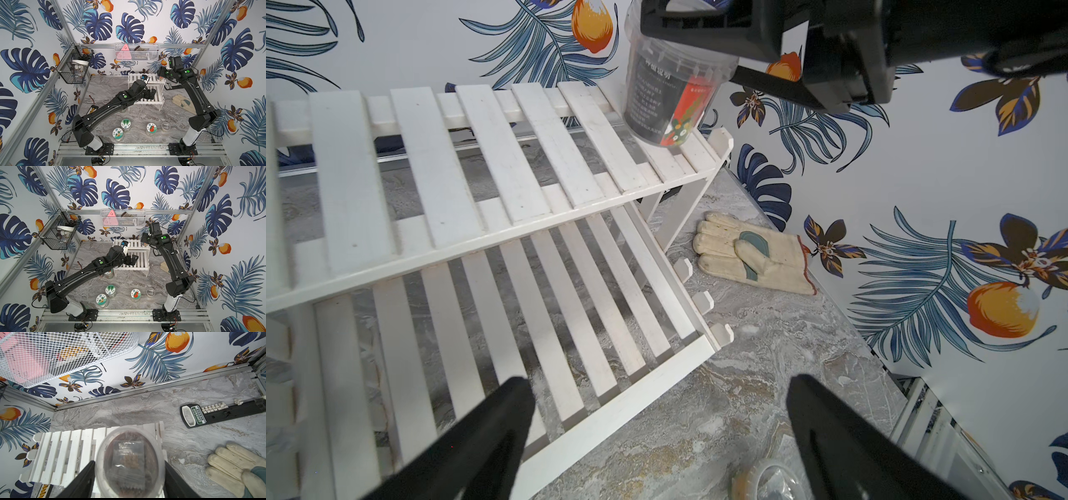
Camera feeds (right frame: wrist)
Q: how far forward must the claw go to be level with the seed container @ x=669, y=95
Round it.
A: 0.13 meters from the fingertips.
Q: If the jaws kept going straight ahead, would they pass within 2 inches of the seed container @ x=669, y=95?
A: No.
